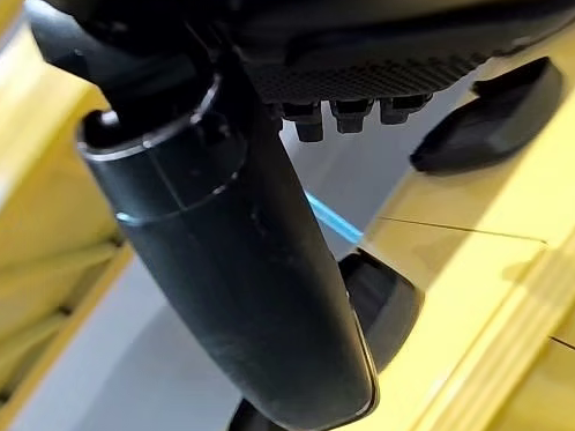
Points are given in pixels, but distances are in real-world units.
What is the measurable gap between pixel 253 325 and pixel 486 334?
29.7 centimetres

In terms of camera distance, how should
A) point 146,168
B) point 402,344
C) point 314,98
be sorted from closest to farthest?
1. point 146,168
2. point 314,98
3. point 402,344

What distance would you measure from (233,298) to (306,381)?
0.109ft

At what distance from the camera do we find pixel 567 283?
0.294 m

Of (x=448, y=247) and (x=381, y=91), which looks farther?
(x=448, y=247)

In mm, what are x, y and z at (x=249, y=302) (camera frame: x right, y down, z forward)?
(-8, 19, 77)

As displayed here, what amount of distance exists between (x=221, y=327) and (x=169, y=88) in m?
0.051

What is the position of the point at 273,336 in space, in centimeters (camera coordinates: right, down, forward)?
(-0.3, 2.8, 8.2)

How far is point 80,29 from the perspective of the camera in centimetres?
5.9

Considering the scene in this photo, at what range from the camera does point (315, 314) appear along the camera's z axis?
3.31 inches

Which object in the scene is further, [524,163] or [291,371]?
[524,163]

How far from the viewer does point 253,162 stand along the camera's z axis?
68 mm

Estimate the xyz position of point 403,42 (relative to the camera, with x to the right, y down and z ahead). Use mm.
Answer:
(20, -30, 59)

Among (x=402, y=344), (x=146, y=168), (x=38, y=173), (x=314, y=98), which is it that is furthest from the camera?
(x=402, y=344)

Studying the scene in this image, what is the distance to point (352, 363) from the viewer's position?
96 millimetres

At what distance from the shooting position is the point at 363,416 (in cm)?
10.7

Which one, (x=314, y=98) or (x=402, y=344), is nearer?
(x=314, y=98)

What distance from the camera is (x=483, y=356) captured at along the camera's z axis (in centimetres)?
29.4

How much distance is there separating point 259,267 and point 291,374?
3.4 cm

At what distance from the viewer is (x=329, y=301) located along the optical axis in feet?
0.284

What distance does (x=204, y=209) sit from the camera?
66 millimetres

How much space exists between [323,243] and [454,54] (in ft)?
0.157

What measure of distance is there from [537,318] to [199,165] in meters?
0.347
